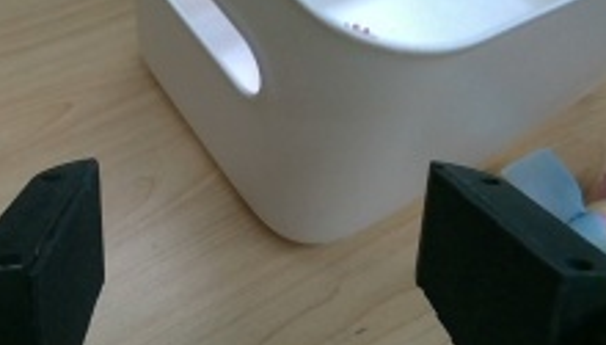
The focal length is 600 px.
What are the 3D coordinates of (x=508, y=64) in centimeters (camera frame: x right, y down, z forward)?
(6.4, -3.4, 20.4)

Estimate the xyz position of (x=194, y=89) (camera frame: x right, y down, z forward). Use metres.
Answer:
(-0.050, -0.038, 0.268)

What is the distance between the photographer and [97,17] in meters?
0.342

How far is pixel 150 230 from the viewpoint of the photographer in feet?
0.918

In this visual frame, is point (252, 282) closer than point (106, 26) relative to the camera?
Yes

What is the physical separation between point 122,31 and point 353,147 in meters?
0.194

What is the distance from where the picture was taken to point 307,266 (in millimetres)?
289

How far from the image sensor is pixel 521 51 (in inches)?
7.96

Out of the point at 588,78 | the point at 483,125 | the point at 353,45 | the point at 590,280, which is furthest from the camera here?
the point at 588,78

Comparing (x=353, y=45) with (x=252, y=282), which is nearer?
(x=353, y=45)

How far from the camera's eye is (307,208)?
0.253 m

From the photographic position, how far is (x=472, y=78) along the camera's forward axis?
196 millimetres

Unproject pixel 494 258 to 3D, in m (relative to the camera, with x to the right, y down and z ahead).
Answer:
(0.025, 0.012, 0.086)

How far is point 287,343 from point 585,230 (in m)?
0.141

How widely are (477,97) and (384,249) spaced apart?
108mm

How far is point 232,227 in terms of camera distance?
290 mm

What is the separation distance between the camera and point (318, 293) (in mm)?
283

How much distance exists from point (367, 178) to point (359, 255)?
3.02 inches

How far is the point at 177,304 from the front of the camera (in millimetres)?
265

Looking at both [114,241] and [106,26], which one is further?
[106,26]

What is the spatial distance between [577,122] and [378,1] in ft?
0.441

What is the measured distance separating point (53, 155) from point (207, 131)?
8.2 centimetres

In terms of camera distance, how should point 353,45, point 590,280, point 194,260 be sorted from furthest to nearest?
point 194,260
point 353,45
point 590,280
